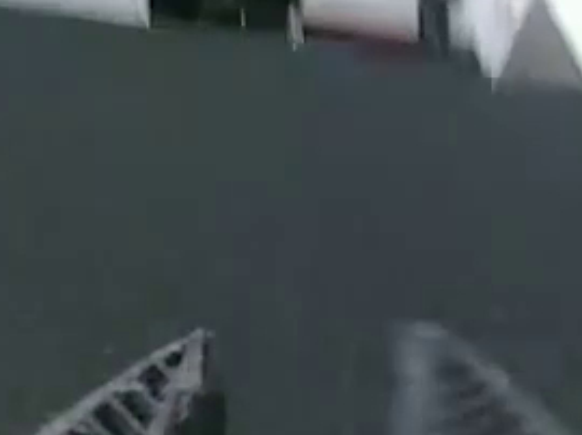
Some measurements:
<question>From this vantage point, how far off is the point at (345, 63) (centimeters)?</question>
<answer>36.3 centimeters.</answer>
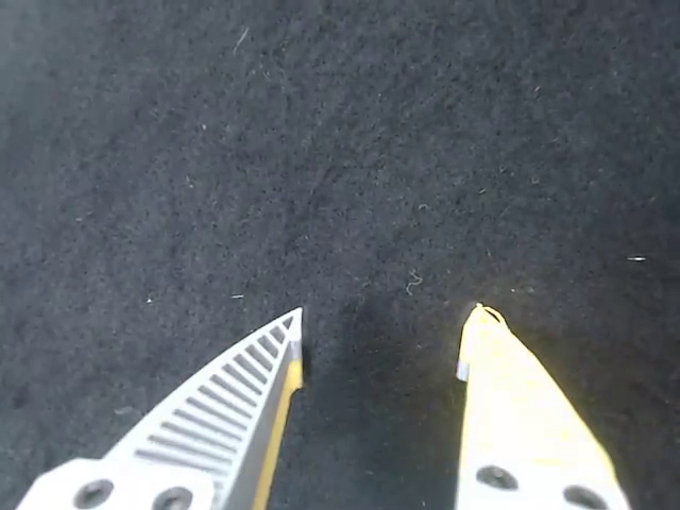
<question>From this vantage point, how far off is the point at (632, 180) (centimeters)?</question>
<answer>14.6 centimeters.</answer>
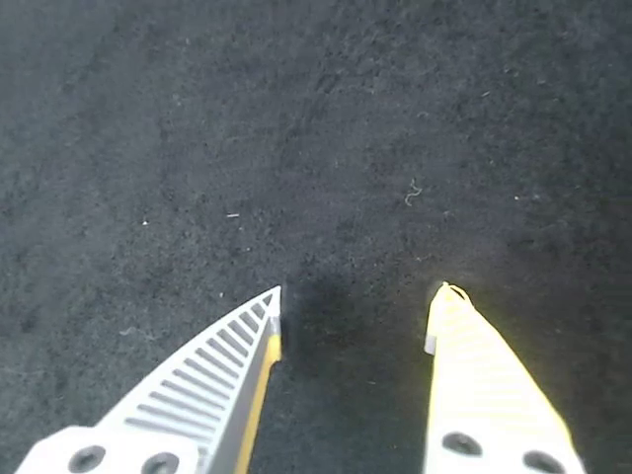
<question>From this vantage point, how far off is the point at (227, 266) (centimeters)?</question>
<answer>14.3 centimeters.</answer>
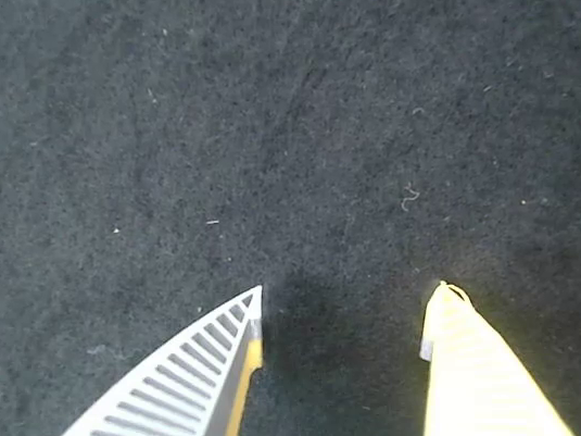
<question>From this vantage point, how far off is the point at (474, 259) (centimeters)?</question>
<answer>13.4 centimeters.</answer>
